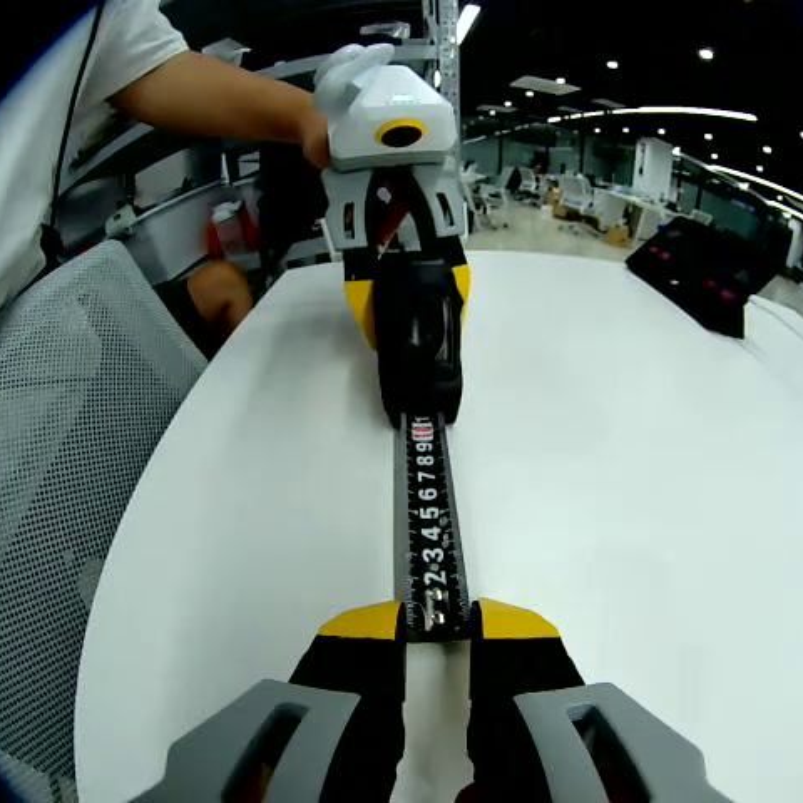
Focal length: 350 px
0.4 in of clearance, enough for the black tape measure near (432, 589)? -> no
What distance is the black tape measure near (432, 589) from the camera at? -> roughly 0.12 m
